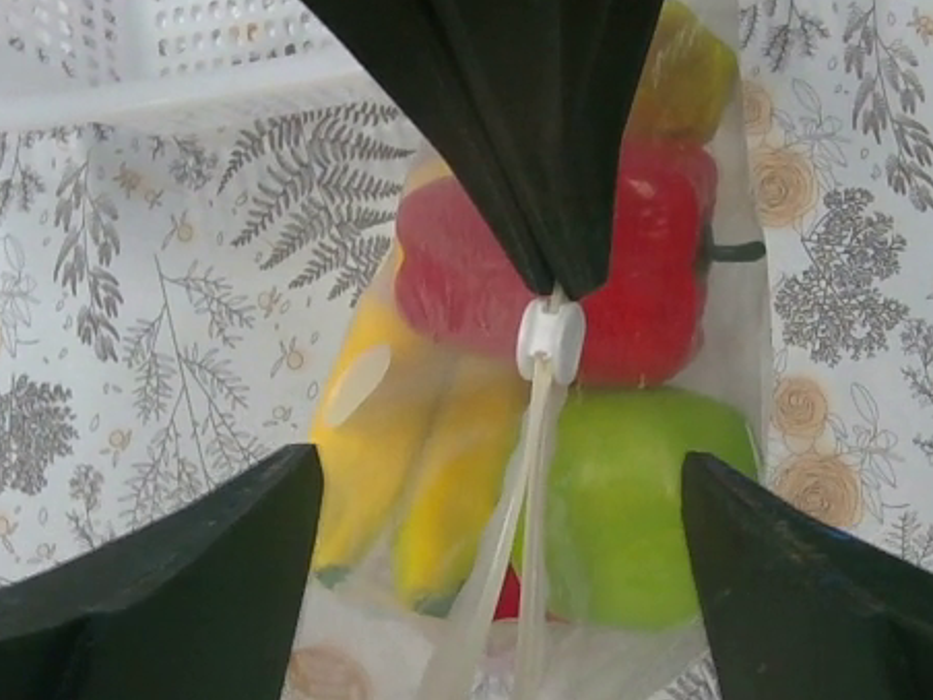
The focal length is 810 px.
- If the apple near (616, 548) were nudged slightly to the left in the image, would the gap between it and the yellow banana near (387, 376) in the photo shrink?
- Yes.
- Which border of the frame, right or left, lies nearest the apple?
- Right.
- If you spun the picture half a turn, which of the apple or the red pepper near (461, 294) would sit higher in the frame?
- The apple.
